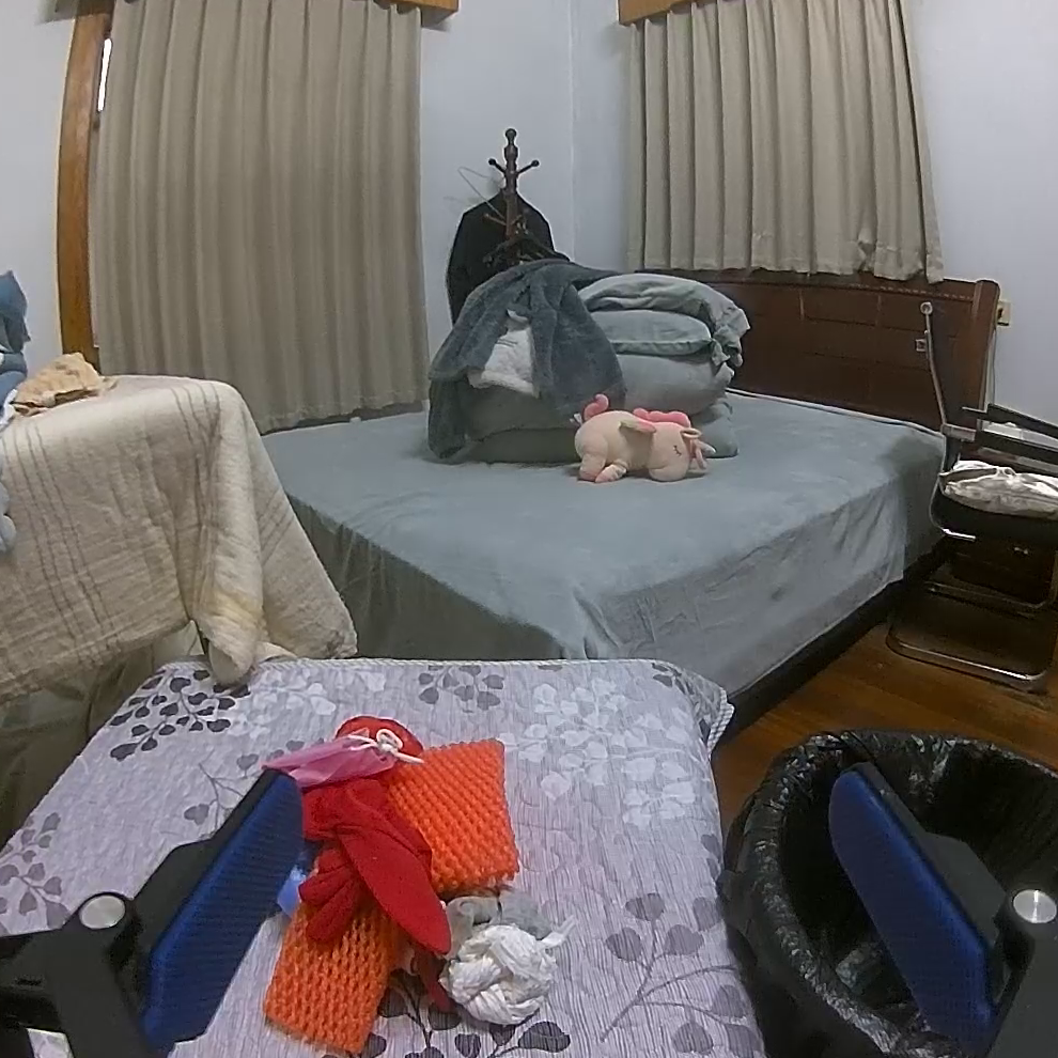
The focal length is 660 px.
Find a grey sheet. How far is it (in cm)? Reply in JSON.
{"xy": [724, 571], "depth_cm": 111.5}
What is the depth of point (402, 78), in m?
2.24
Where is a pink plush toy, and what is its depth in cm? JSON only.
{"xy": [617, 440], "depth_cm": 144.3}
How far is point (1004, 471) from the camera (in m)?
1.44
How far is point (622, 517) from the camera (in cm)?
120.0
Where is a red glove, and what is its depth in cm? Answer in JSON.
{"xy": [373, 855], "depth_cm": 31.7}
